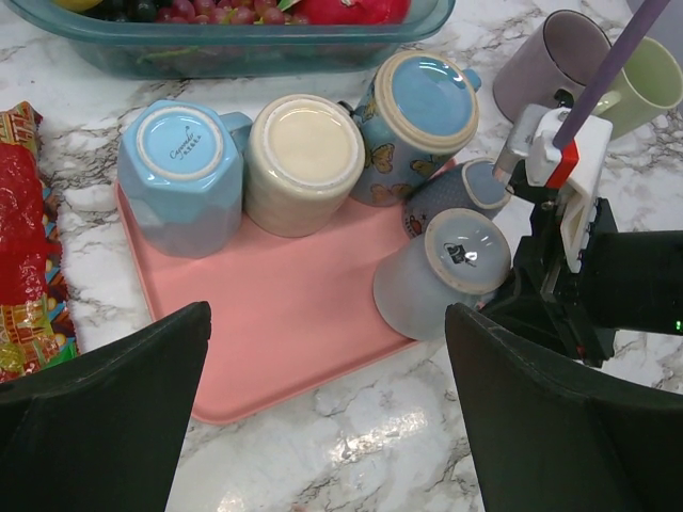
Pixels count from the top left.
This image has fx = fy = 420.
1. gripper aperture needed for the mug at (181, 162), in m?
roughly 0.072 m
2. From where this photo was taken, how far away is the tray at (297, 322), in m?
roughly 0.346 m
